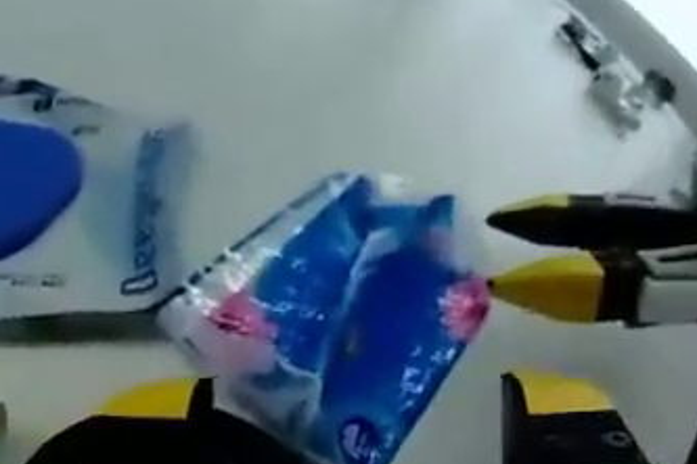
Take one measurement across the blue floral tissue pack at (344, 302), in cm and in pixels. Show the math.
True size ≈ 11.1 cm
Endpoints: (253, 232), (442, 377)
Size in the image = √((442 - 253)² + (377 - 232)²) = 238 px
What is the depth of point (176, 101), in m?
0.236
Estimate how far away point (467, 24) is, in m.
0.572
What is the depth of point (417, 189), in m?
0.277
